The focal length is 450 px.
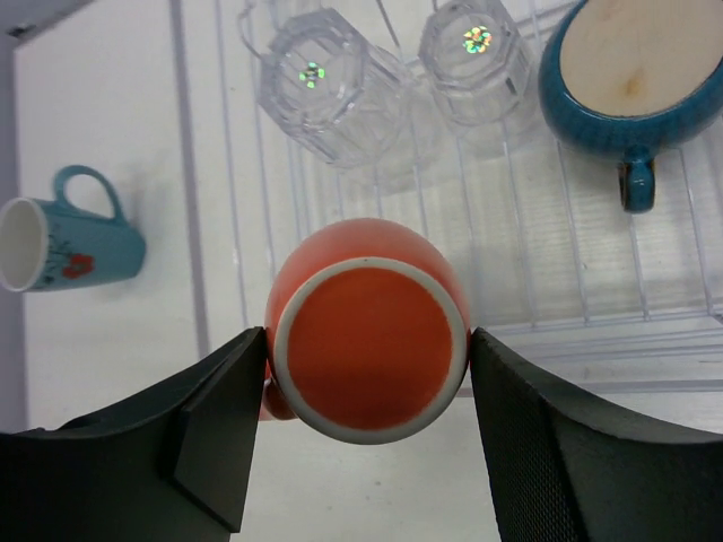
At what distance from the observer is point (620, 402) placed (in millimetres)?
261

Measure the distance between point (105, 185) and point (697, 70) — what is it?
44.5 cm

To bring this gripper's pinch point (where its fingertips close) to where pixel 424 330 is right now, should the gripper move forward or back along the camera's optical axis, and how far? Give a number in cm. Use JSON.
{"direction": "back", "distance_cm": 2.2}

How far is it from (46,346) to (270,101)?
1.587ft

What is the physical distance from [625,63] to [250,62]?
0.317 m

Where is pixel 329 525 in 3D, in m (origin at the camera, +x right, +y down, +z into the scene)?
(-0.033, 0.197, 0.350)

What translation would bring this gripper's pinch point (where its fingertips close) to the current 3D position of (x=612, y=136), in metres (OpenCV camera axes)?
(0.112, -0.083, 0.051)

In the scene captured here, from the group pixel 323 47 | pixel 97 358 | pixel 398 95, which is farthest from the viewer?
pixel 97 358

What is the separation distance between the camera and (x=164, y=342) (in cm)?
43.9

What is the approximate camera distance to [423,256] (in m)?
0.133

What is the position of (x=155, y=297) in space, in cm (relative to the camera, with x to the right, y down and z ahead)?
(-21.8, 2.0, 44.7)

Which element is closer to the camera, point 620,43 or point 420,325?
point 420,325

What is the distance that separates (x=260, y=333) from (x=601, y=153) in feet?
0.595

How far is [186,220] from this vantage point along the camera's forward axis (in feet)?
1.405

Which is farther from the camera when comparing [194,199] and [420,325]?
[194,199]

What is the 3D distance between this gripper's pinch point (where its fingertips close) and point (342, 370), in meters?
0.023

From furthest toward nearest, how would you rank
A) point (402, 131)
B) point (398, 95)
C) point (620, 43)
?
1. point (402, 131)
2. point (398, 95)
3. point (620, 43)

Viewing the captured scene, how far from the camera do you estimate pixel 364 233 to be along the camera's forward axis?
0.139 m

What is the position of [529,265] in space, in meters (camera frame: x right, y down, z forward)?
(0.102, -0.008, 0.286)

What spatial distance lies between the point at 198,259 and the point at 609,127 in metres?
0.354

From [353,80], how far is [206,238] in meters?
0.250

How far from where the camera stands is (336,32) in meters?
0.222

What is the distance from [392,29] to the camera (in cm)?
33.3

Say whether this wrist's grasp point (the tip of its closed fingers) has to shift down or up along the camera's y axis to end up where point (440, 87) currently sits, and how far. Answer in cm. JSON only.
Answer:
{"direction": "up", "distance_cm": 11.7}

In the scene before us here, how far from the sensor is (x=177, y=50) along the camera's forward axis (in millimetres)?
440

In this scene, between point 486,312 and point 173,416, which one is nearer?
point 173,416

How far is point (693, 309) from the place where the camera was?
246mm
